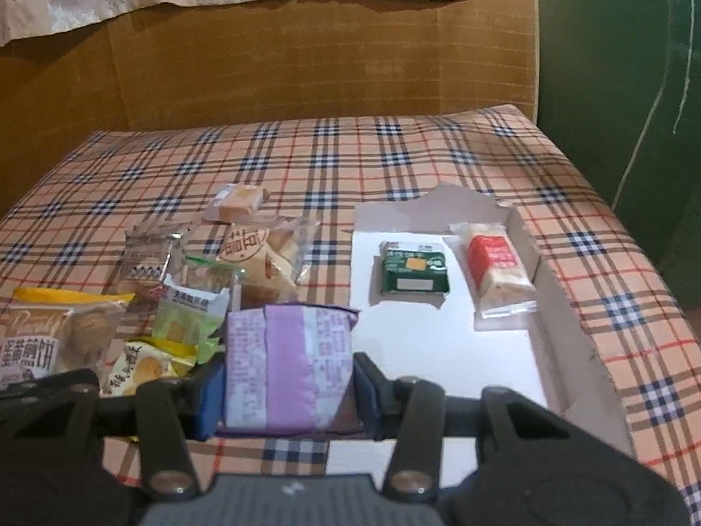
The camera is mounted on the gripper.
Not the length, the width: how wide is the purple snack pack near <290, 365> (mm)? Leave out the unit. 41
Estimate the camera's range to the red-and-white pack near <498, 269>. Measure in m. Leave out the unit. 0.315
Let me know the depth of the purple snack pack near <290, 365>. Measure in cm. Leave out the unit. 12.8
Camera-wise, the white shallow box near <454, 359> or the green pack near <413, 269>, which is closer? white shallow box
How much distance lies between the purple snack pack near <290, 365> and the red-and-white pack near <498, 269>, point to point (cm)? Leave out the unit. 25.7
